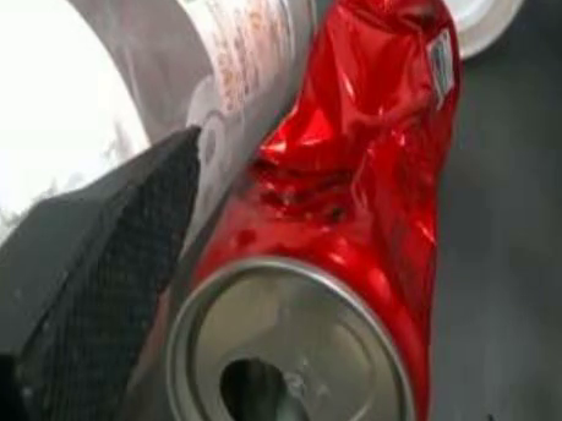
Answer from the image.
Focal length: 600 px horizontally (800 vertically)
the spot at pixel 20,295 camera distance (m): 0.08
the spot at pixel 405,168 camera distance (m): 0.15
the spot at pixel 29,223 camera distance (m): 0.09
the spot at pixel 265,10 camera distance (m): 0.20
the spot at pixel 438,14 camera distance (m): 0.20
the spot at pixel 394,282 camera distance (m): 0.12
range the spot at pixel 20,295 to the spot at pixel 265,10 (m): 0.13
